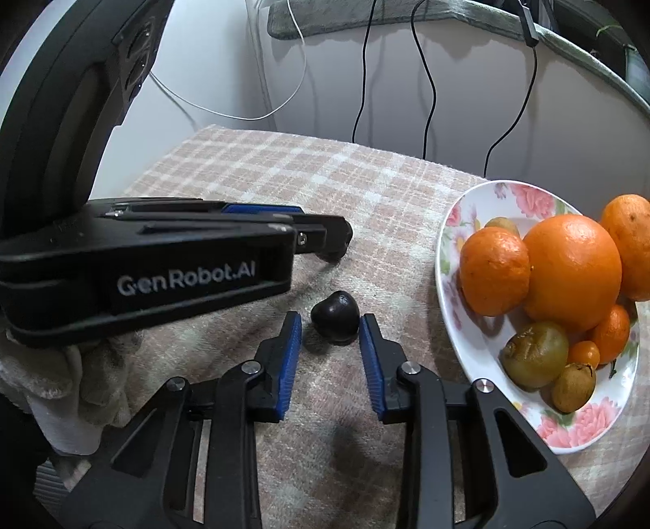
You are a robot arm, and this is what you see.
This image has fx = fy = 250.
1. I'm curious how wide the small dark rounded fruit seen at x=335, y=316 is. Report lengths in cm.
2.3 cm.
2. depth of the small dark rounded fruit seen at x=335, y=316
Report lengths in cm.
11.4 cm.
